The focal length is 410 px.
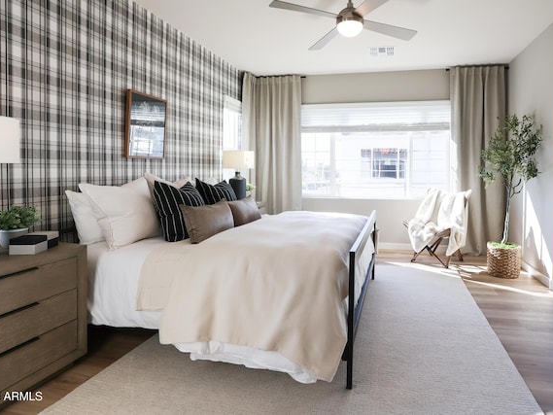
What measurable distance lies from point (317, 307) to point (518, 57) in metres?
4.59

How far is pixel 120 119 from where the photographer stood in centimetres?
342

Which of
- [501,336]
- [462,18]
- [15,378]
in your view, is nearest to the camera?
[15,378]

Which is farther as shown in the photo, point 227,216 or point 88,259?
point 227,216

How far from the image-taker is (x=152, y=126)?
380cm

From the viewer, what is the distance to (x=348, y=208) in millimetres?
6073

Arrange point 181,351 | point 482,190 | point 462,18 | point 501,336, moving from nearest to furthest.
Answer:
point 181,351
point 501,336
point 462,18
point 482,190

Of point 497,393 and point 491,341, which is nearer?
point 497,393

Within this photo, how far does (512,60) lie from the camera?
5.12 metres

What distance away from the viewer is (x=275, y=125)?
20.0 ft

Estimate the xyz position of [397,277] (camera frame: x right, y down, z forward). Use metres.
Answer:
(1.30, 0.75, 4.37)

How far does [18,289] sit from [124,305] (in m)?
0.64

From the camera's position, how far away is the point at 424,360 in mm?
2455

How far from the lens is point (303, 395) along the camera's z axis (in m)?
2.08

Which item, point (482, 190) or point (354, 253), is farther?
point (482, 190)

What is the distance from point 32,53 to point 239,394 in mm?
2379

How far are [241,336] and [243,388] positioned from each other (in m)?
0.29

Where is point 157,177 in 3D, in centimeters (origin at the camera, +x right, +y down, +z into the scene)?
(-107, -27, 370)

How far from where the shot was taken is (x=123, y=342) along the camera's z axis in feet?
8.95

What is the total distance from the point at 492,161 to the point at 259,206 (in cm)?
282

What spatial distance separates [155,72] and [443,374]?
3.42 metres

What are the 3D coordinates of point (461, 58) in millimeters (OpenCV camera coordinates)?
(2321, -1869, 5098)

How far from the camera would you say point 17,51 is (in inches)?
97.8
